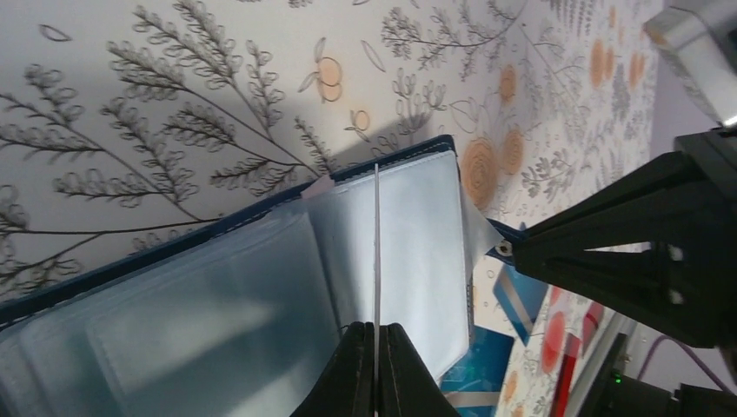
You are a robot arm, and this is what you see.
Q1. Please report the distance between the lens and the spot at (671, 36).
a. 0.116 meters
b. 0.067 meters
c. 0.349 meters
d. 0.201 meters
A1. a

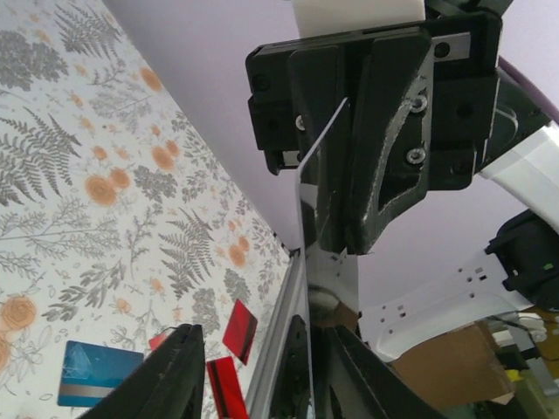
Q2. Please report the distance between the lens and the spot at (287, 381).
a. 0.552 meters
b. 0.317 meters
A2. a

